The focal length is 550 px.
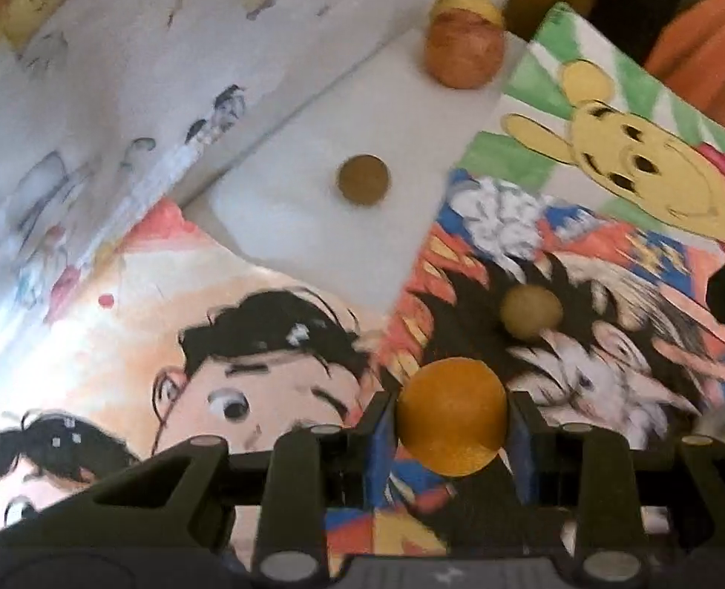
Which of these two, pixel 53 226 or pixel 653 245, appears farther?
pixel 653 245

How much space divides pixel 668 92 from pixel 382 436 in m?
0.491

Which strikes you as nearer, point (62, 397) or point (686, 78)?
point (62, 397)

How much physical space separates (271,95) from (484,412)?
0.781 ft

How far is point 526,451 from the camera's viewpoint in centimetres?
10.7

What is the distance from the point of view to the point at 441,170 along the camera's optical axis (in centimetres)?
34.0

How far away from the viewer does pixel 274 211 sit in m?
0.291

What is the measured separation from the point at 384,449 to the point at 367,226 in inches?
7.42

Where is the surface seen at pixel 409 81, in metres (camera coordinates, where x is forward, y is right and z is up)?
(0.401, 0.033, 0.163)

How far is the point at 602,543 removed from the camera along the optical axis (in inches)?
2.43

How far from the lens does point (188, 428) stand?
210 millimetres

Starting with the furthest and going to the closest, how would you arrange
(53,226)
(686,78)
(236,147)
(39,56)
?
(686,78) > (236,147) > (53,226) > (39,56)

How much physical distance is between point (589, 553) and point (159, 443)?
18.2 centimetres

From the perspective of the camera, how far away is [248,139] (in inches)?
12.16

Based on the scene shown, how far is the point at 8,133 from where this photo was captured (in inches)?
4.60

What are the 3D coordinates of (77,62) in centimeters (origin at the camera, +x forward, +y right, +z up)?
(12.7, -8.0, 6.1)

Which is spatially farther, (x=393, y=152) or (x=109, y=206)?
(x=393, y=152)

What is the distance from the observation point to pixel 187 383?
0.222 m

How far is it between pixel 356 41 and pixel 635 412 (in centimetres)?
30.6

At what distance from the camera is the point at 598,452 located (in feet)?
0.287

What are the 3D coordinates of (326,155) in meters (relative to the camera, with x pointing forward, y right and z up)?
(0.329, -0.023, 0.084)

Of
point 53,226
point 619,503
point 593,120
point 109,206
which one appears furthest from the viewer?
point 593,120

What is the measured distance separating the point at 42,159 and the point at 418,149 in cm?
25.7
